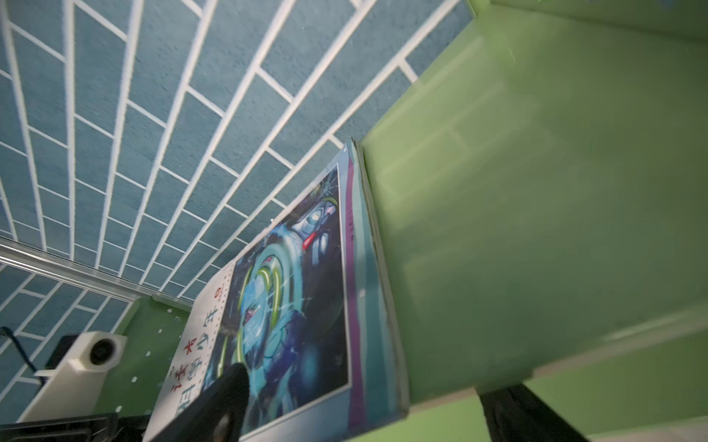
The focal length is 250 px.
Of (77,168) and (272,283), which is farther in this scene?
(77,168)

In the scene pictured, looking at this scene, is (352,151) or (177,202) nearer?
(352,151)

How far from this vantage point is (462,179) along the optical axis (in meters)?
0.113

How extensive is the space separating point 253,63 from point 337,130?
0.293ft

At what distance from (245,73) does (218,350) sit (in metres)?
0.227

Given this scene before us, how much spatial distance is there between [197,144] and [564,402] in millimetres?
388

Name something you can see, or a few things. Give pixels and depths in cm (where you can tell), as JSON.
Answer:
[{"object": "shelf board", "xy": [535, 230]}, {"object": "cover", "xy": [298, 305], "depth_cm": 15.6}]

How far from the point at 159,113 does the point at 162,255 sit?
0.318 m

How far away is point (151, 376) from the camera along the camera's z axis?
0.328 m

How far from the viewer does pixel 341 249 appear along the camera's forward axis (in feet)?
0.500

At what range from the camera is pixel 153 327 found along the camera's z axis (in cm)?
35.3

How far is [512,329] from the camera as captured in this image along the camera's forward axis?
7.0cm

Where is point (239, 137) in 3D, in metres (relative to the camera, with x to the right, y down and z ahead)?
(-0.127, -0.092, 0.268)

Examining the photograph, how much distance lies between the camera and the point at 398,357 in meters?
0.089

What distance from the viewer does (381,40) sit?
7.66 inches

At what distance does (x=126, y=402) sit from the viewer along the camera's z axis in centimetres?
30.0

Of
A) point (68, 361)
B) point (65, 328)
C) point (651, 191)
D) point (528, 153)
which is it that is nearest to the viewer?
point (651, 191)

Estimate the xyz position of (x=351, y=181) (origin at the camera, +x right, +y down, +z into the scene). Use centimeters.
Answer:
(-0.4, -3.3, 18.5)
